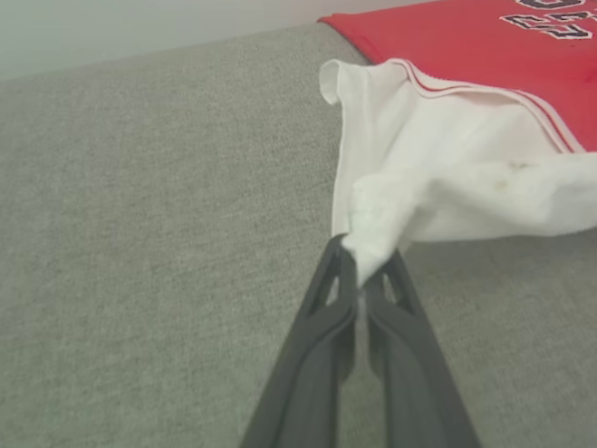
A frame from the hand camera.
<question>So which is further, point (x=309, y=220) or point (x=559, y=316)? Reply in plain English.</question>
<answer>Point (x=309, y=220) sits farther back.</answer>
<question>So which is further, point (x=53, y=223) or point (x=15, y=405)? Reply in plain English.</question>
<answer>Point (x=53, y=223) sits farther back.</answer>
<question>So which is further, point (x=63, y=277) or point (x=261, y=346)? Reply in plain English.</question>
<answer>Point (x=63, y=277) sits farther back.</answer>
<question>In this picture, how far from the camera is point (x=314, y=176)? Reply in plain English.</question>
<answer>Approximately 202 millimeters.</answer>
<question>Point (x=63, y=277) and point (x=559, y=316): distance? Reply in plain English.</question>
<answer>The distance is about 185 millimeters.</answer>
